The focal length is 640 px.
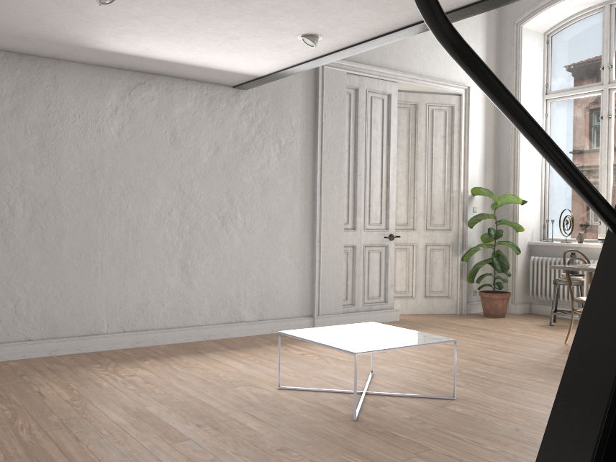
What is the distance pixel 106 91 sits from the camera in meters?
5.57

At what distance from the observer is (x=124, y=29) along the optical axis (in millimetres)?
4438

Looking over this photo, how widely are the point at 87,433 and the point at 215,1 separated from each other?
8.42ft

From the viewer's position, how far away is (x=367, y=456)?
3132mm

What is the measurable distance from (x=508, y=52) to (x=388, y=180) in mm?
2612

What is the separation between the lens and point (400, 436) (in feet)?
11.3

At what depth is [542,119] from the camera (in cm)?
848

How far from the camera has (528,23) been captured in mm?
8159

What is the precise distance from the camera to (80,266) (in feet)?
18.0

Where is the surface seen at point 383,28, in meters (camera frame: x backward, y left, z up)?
(-4.29, -0.51, 1.37)

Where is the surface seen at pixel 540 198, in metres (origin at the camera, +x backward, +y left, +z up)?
(-8.49, -3.12, 0.43)

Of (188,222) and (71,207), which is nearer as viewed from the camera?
(71,207)

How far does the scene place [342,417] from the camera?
12.4 feet

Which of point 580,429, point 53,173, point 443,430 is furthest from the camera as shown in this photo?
point 53,173

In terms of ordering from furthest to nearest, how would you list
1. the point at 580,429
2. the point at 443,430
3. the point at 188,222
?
the point at 188,222
the point at 443,430
the point at 580,429

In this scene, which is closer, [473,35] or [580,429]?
[580,429]

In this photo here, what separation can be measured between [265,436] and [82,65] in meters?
3.64

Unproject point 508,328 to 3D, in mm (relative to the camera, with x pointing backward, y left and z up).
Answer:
(-7076, -2234, -1087)

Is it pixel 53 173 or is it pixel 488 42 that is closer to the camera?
pixel 53 173

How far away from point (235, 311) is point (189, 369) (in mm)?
1448

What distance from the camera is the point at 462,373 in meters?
4.91

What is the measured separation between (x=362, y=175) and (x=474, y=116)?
2.05m

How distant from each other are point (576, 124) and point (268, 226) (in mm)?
4368
